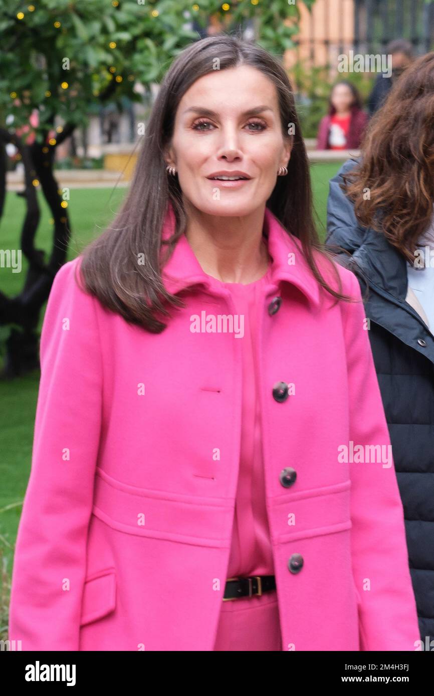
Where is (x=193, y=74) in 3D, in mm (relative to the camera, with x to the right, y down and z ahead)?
(-45, -517, 1956)

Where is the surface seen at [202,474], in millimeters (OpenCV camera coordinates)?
(-27, 227, 1857)

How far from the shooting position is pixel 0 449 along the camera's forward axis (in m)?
6.03

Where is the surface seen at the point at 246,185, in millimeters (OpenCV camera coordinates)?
(55, -303, 1930)

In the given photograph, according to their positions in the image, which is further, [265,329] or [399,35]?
[399,35]

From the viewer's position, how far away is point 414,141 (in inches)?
106

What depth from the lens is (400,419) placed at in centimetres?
259

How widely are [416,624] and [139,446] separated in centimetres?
69

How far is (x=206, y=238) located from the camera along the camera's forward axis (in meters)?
2.03

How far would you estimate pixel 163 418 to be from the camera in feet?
6.08

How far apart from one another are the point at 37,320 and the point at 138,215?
5.27 m

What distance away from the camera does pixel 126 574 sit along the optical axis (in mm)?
1861

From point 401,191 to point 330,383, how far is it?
35.1 inches

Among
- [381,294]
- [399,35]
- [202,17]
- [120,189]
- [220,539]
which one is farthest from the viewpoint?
[399,35]

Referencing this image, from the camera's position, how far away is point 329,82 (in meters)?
14.3

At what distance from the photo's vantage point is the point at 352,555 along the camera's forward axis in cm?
206

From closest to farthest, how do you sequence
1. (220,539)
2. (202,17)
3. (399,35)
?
(220,539)
(202,17)
(399,35)

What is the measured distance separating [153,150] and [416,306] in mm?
902

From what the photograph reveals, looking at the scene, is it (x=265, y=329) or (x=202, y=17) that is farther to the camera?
(x=202, y=17)

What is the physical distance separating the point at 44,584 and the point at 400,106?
5.27 ft

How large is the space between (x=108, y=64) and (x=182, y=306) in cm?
422

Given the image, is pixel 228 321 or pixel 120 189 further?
pixel 120 189

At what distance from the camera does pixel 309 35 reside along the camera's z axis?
14.8 meters
